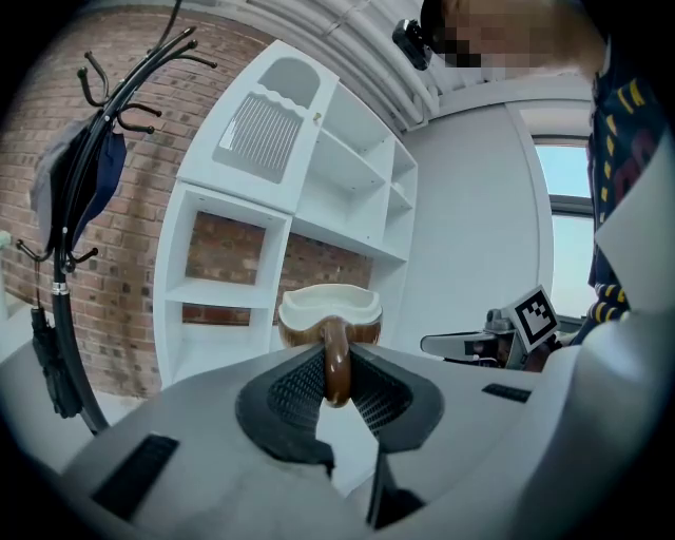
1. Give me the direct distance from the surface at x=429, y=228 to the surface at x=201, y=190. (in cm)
It's about 132.4 centimetres.
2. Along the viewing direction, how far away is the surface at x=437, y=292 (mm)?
The camera is 1011 millimetres from the surface at x=437, y=292.
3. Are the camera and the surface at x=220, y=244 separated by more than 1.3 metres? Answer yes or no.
no
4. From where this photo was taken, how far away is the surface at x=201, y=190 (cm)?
I'd estimate 26.9 centimetres.
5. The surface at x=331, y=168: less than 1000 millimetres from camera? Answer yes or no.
yes
